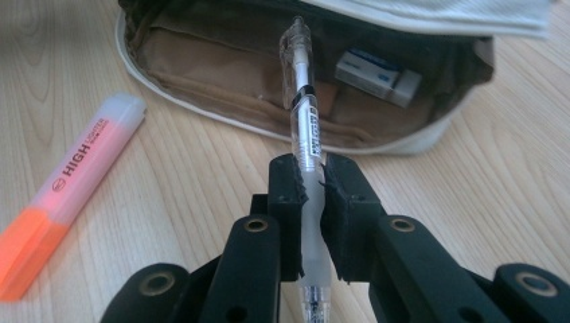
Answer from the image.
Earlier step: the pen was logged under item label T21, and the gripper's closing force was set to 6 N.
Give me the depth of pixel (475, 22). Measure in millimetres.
97
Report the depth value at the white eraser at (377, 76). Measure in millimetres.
154
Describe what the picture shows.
A black gripper holds a clear pen over an open pouch with a small white block inside, while an orange and pink highlighter lies on a light wood-grain surface.
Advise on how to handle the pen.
Grip the pen gently but firmly around its barrel so that it doesn't slip or crack.
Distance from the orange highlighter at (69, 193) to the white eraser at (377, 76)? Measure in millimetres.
175
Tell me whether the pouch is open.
Yes, the pouch is open.
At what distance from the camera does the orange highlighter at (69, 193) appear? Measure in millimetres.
154
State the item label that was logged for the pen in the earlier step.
Item label T21
